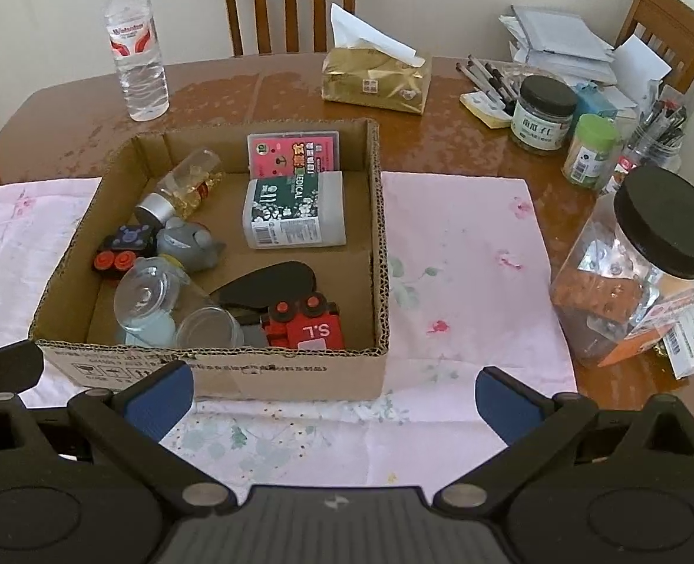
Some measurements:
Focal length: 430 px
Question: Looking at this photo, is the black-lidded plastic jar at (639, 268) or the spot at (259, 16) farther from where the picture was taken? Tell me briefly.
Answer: Farther: the spot at (259, 16)

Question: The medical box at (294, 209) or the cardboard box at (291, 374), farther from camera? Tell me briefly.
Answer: That would be the medical box.

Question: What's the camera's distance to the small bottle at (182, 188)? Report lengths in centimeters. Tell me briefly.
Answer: 37.0 cm.

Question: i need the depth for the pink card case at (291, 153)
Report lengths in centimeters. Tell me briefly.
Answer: Looks like 40.1 cm.

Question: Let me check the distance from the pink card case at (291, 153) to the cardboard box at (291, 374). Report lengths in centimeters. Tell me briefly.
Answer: That's roughly 22.5 cm.

